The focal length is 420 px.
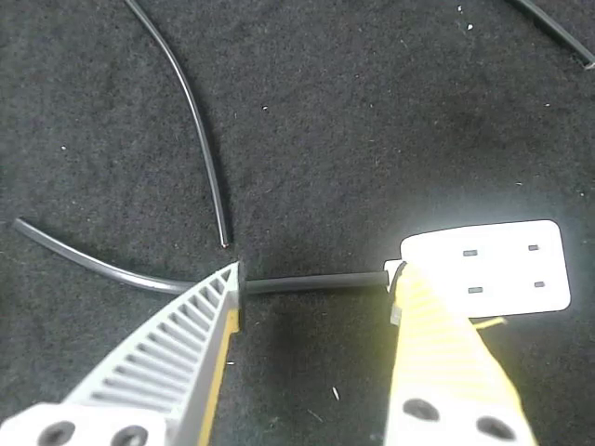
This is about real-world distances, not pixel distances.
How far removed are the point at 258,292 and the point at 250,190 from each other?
36 mm

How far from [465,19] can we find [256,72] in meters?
0.088

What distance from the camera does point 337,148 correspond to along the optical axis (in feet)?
0.517

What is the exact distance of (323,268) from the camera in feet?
0.490

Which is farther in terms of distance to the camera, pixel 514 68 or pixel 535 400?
pixel 514 68

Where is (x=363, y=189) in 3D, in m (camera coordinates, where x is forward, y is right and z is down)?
(0.156, 0.029, -0.010)

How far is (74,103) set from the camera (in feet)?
0.501

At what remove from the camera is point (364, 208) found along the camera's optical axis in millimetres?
155

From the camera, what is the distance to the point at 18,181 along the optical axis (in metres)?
0.146

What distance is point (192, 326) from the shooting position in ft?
0.315

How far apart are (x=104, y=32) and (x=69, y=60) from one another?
0.054ft

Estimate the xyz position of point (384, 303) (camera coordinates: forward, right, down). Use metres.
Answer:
(0.149, 0.034, 0.031)

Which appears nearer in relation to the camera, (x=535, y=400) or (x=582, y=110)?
(x=535, y=400)

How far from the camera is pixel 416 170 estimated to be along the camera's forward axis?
159 mm

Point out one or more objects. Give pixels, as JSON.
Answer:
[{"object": "black cable", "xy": [297, 283]}]

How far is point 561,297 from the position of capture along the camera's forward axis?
0.134 metres

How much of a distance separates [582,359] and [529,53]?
119 mm

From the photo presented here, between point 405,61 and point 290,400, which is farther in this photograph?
point 405,61
